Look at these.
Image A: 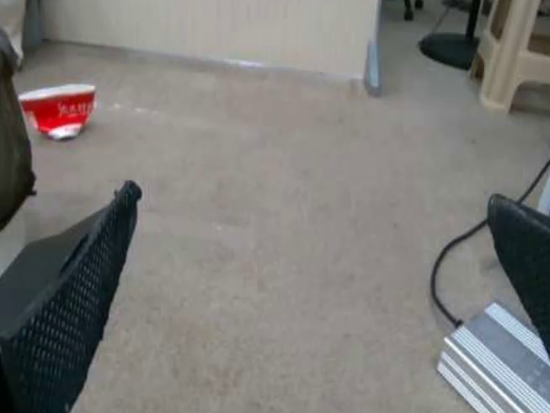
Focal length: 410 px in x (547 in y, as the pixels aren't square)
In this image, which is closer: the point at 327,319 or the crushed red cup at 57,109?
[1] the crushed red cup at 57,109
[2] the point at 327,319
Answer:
2
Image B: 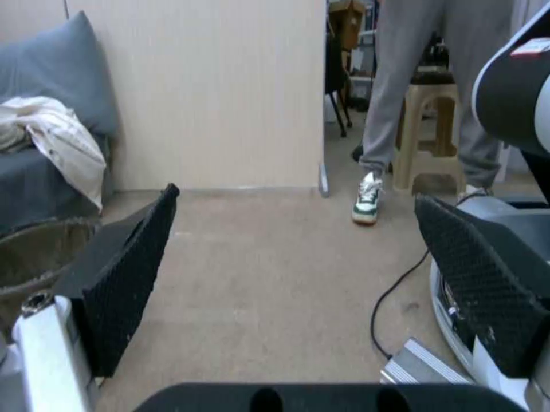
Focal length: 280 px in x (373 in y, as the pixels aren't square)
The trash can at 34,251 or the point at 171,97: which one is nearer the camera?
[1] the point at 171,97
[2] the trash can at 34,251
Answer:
2
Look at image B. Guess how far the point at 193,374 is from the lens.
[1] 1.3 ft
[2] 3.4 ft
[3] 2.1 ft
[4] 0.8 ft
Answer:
3
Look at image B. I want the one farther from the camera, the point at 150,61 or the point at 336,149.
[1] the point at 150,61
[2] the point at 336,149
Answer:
2
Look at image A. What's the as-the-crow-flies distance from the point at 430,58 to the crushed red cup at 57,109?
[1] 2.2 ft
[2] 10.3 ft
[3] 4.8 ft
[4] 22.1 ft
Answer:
3
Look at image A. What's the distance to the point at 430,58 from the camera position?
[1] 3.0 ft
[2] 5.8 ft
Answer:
2
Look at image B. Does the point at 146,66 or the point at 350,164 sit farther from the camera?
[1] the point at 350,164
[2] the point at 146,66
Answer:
1
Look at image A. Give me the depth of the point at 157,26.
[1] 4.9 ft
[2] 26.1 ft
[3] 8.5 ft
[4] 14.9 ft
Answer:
1
